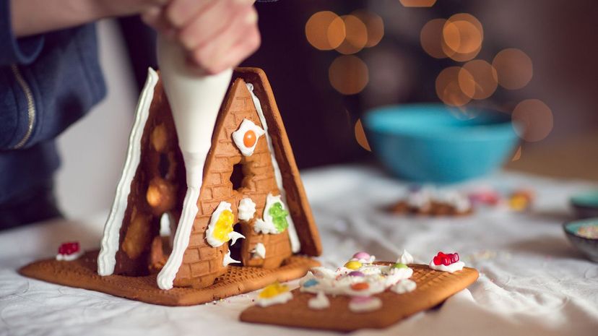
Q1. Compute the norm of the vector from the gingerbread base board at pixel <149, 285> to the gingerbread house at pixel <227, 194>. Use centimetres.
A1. ~8.1 centimetres

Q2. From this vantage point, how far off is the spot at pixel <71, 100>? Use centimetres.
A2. ~79.6 centimetres

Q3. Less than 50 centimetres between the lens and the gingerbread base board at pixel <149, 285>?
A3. no

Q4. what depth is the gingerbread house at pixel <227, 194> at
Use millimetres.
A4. ~660 millimetres

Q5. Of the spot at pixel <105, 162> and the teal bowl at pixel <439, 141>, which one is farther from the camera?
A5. the spot at pixel <105, 162>

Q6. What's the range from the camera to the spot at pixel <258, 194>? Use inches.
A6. ~26.8 inches

